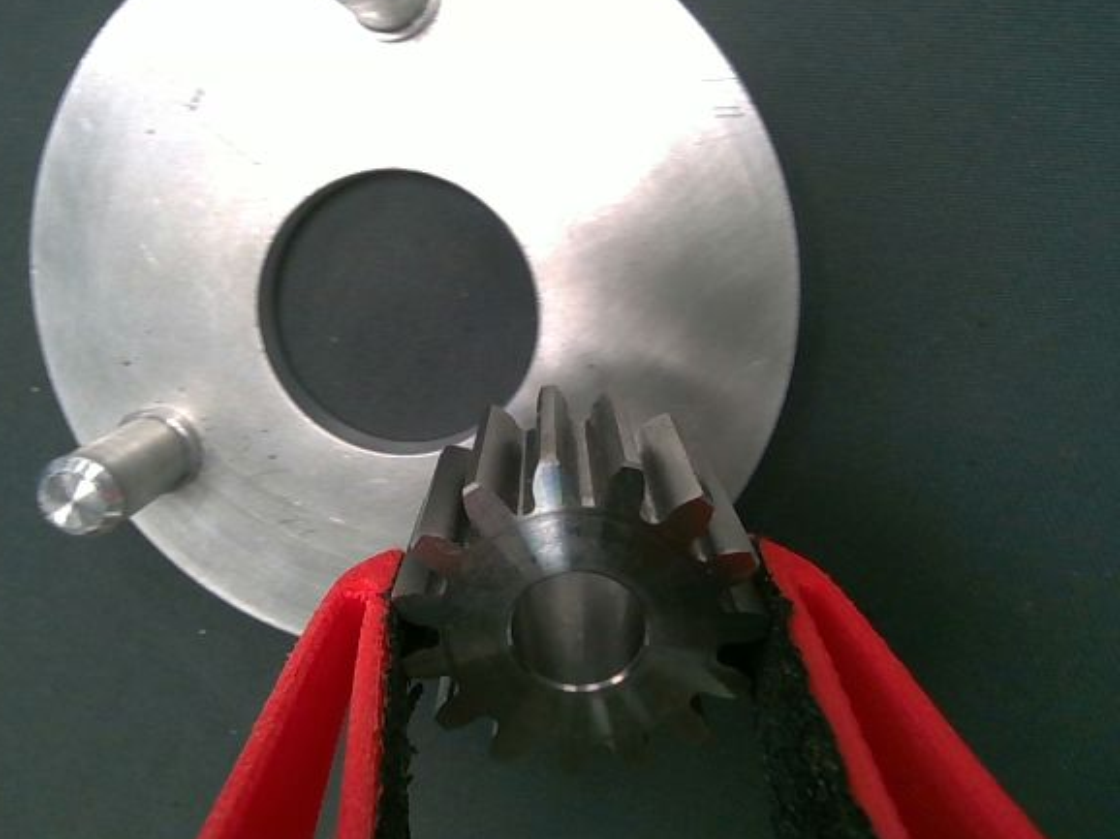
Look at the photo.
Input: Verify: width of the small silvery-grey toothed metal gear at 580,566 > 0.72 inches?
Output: Yes.
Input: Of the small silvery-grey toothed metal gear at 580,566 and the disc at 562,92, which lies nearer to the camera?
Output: small silvery-grey toothed metal gear
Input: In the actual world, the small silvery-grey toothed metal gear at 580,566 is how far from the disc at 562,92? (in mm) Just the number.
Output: 76
